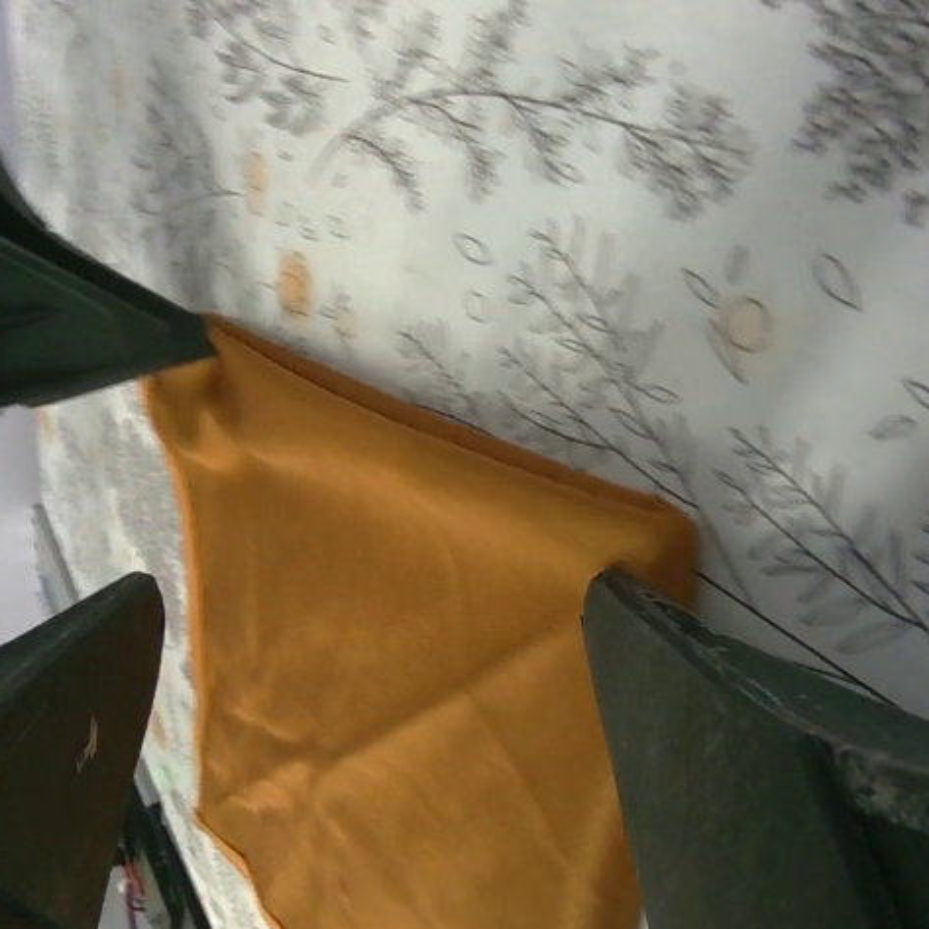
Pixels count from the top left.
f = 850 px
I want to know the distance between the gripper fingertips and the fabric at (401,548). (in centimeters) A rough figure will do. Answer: 6 cm
